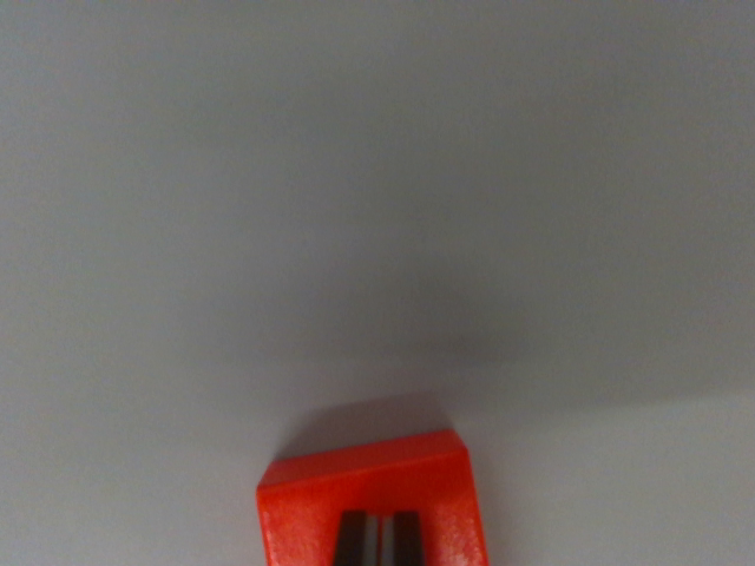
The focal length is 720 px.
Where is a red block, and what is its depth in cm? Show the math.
Pixel: (420, 472)
Edge pixels: (262, 533), (476, 496)
Size in pixels = √((476 - 262)² + (533 - 496)²) = 217 px
Actual size ≈ 4.4 cm
Distance = focal length × actual size / size in pixels = 720 × 4.4 / 217 = 14.6 cm
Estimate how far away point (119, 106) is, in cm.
16.2
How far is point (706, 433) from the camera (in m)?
0.17
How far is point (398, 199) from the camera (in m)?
0.17
